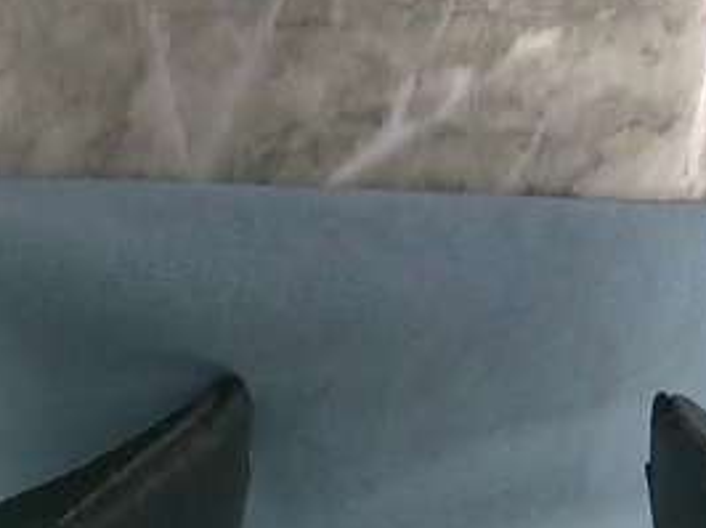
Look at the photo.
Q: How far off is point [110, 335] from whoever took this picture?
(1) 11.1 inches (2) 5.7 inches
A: (2)
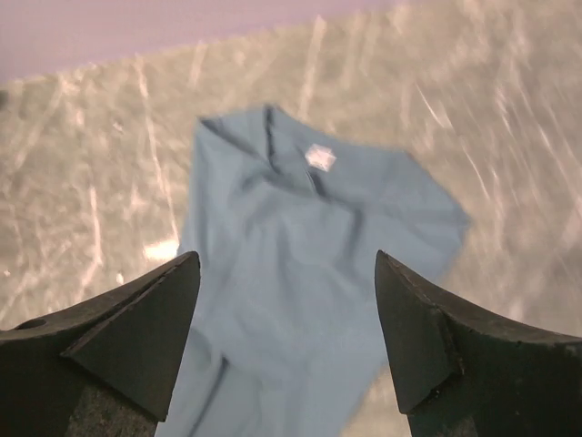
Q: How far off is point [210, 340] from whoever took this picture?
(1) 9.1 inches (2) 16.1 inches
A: (2)
